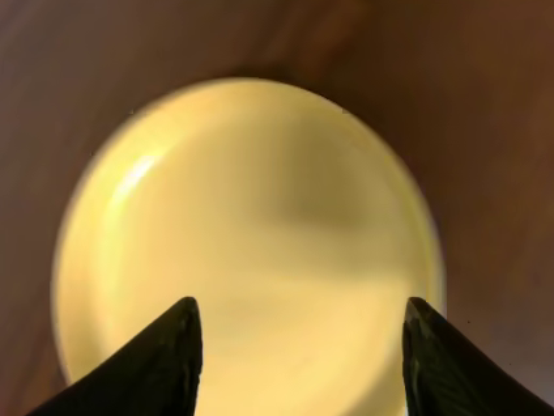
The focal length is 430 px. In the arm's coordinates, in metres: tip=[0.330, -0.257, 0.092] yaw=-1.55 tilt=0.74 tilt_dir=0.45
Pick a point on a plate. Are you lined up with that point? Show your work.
Plate: at (246, 208)
Going straight down, the gripper lands at: (375, 309)
Error right in the picture ≈ -0.062 m
Error up in the picture ≈ 0.046 m
Picture right, in the arm's axes = (cos(yaw), sin(yaw)) = (cos(-1.55), sin(-1.55)) = (0.021, -1.000)
Picture up, in the arm's axes = (-sin(yaw), cos(yaw)) = (1.000, 0.021)
Move = error right · picture right + error up · picture up = -0.062 · (0.021, -1.000) + 0.046 · (1.000, 0.021) = (0.045, 0.063) m
Goal = tip + move = (0.330, -0.257) + (0.045, 0.063) = (0.375, -0.194) m
Distance to move = √(0.045² + 0.063²) = 0.077 m
Lined up (within 0.02 m)? 0.077 ≥ 0.02, so no
